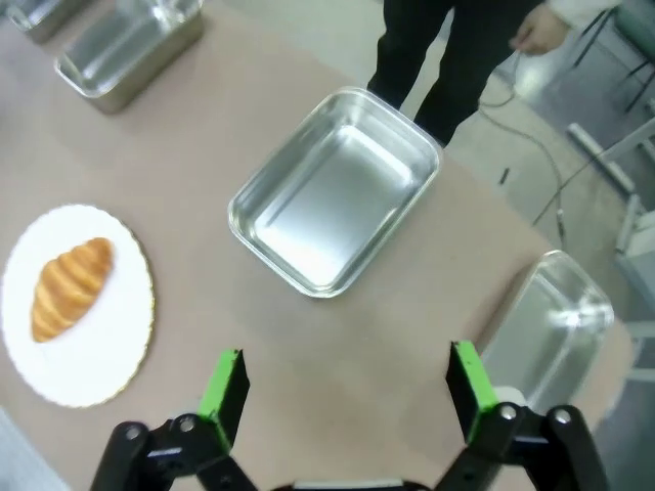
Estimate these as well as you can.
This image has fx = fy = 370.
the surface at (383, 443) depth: 33.5 cm
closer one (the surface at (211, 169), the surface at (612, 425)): the surface at (211, 169)
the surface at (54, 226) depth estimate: 34.0 cm
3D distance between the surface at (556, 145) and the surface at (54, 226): 179.4 cm
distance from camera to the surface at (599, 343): 31.2 cm
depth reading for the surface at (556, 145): 141.7 cm
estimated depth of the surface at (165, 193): 36.7 cm
